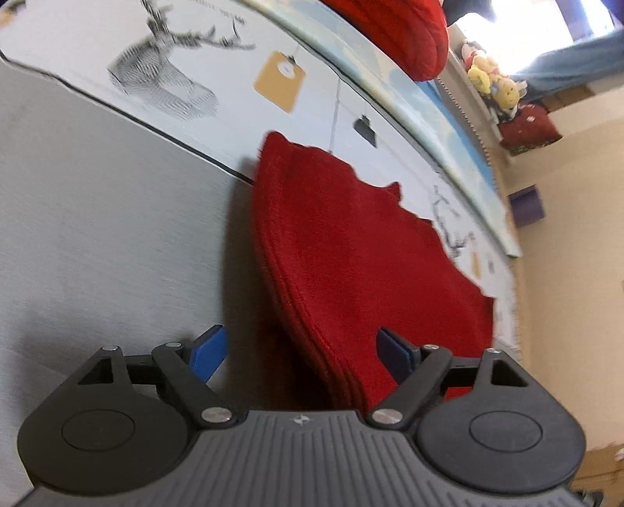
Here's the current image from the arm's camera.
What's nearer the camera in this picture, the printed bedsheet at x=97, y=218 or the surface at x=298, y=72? the printed bedsheet at x=97, y=218
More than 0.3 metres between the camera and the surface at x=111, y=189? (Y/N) N
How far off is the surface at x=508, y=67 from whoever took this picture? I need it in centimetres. 133.6 centimetres
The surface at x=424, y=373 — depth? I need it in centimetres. 8.1 centimetres
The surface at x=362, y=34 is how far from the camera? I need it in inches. 23.0 inches
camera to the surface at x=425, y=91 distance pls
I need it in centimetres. 77.5 centimetres
